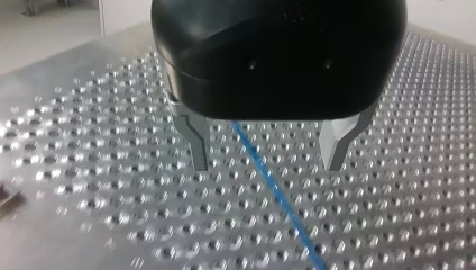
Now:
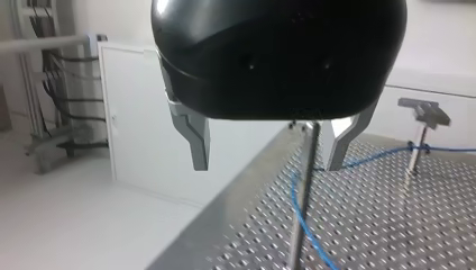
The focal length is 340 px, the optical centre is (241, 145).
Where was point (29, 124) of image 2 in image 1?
out of view
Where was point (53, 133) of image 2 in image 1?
out of view
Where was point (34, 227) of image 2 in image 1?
[18, 65]
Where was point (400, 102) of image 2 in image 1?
out of view
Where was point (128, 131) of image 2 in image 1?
out of view
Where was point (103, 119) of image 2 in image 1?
out of view
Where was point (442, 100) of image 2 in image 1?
out of view
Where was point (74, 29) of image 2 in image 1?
out of view
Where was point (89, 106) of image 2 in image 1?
out of view
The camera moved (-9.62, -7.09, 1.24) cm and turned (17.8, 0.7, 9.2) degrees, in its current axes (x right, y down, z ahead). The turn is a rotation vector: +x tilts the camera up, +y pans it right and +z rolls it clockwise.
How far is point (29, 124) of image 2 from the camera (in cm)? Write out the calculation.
Match in image 1: out of view, so can't triangulate
Depth by eye ≈ 180.7 cm
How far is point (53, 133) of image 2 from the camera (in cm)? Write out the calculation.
Match in image 1: out of view, so can't triangulate
Depth by eye ≈ 186.9 cm
